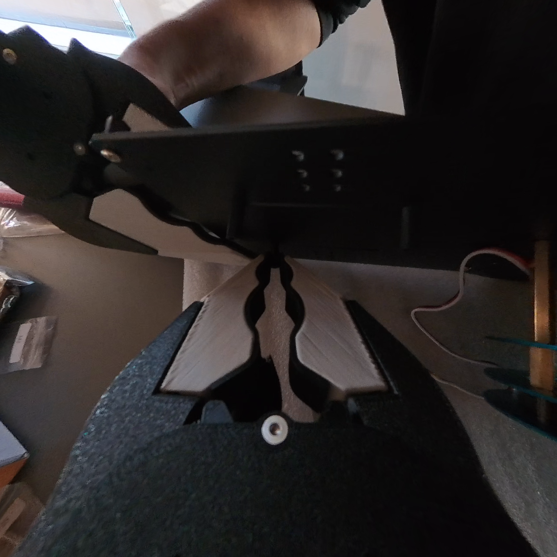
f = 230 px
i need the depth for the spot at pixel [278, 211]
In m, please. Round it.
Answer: approximately 0.10 m
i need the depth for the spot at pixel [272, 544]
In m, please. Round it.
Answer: approximately 0.04 m
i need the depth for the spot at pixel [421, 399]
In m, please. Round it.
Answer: approximately 0.06 m
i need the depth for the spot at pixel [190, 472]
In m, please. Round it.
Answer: approximately 0.05 m
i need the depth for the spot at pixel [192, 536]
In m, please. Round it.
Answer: approximately 0.04 m
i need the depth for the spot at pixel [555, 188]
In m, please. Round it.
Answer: approximately 0.06 m
